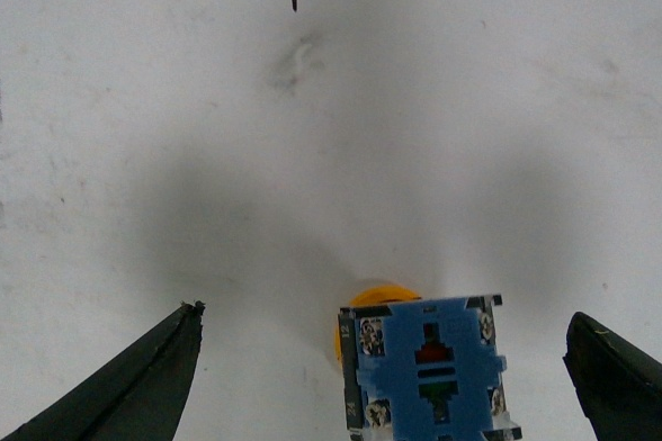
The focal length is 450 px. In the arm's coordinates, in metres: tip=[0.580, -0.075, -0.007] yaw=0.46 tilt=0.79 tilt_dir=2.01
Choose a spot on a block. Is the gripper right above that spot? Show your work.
Block: at (431, 374)
Going straight down, the gripper lands at: (377, 308)
Error right in the picture ≈ 0.010 m
Error up in the picture ≈ -0.014 m
Picture right, in the arm's axes = (cos(yaw), sin(yaw)) = (cos(0.46), sin(0.46)) = (0.896, 0.444)
Picture up, in the arm's axes = (-sin(yaw), cos(yaw)) = (-0.444, 0.896)
Move = error right × picture right + error up × picture up = 0.010 × (0.896, 0.444) + (-0.014) × (-0.444, 0.896) = (0.015, -0.008) m
New position = tip + move = (0.580, -0.075) + (0.015, -0.008) = (0.595, -0.083) m
Distance to move = √(0.015² + (-0.008)²) = 0.017 m
Lined up (within 0.02 m)? 0.017 < 0.02, so yes
